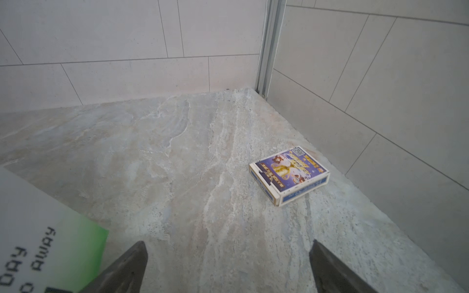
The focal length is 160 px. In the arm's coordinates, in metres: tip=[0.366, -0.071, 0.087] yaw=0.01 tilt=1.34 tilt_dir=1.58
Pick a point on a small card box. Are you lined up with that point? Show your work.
Small card box: at (289, 173)
Spot straight below the gripper: (226, 289)
Offset right in the picture ≈ 0.081 m
Offset up in the picture ≈ 0.112 m
Picture right, in the arm's axes = (cos(yaw), sin(yaw)) = (cos(0.01), sin(0.01)) = (1.000, 0.010)
Picture up, in the arm's axes = (-sin(yaw), cos(yaw)) = (-0.010, 1.000)
Move = offset right × picture right + offset up × picture up = 0.081 × (1.000, 0.010) + 0.112 × (-0.010, 1.000) = (0.080, 0.113) m
New position = tip + move = (0.366, -0.071) + (0.080, 0.113) = (0.446, 0.042) m
Distance to move = √(0.080² + 0.113²) = 0.138 m
Lined up (within 0.02 m)? 0.138 ≥ 0.02, so no
